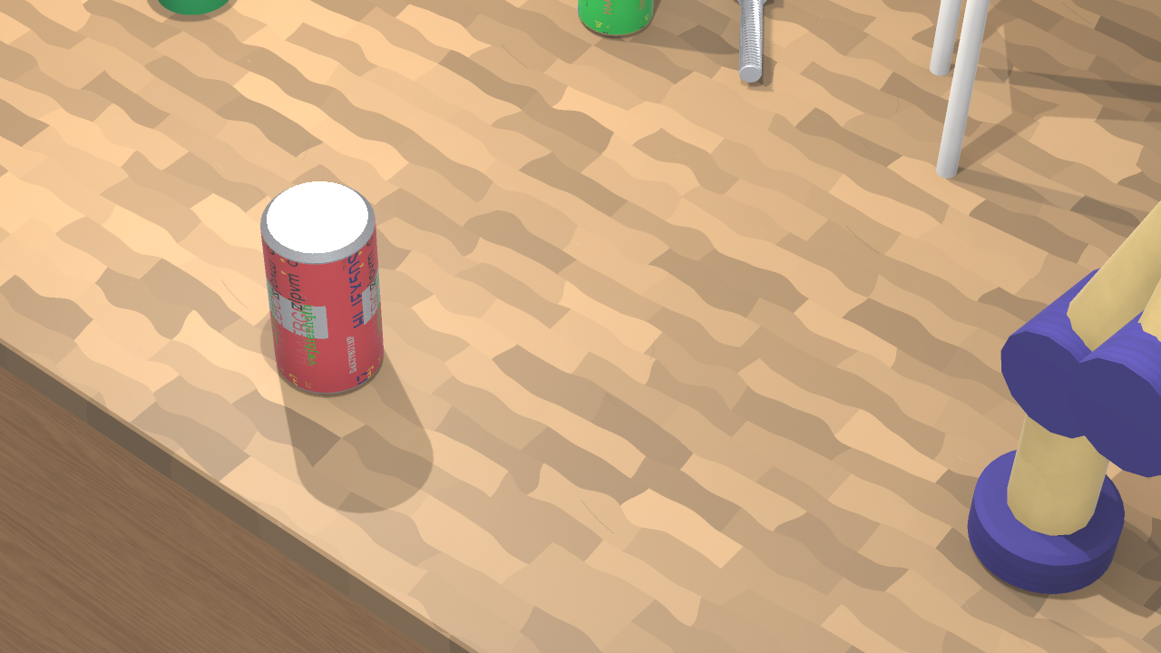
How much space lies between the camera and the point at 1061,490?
4.231 feet

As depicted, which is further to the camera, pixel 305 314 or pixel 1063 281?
pixel 1063 281

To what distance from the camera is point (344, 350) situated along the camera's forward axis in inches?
54.90

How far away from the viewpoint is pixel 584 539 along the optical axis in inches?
53.36

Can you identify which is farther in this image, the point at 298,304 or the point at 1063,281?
the point at 1063,281

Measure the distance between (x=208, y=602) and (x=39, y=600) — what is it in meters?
0.161

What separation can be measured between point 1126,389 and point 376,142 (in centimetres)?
64.3

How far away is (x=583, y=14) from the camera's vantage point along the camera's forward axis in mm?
1646

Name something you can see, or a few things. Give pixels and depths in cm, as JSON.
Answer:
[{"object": "bolt", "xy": [751, 40], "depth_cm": 161.9}]

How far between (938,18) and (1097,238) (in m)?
0.192

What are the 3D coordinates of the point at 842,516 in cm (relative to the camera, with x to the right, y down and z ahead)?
(15.2, 11.1, 137.0)

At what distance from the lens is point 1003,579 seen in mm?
1336

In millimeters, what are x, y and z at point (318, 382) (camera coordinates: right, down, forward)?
(-157, 33, 1412)

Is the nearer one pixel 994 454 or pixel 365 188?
pixel 994 454

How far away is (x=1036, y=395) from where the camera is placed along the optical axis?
1238mm

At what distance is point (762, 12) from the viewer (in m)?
1.649

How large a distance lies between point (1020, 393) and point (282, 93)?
0.595 metres

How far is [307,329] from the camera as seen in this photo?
4.521 ft
